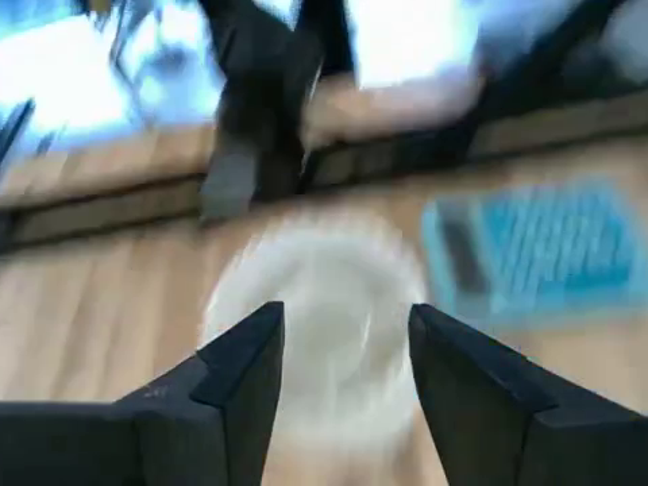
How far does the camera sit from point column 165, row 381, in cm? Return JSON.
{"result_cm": 6.7}
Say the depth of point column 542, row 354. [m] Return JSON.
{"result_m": 0.317}
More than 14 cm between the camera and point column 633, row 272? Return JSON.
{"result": true}
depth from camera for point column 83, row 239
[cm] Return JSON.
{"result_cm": 49.7}
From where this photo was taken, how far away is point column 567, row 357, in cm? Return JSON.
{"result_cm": 31.3}
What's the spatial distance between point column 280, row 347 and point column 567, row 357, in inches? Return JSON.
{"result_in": 11.8}
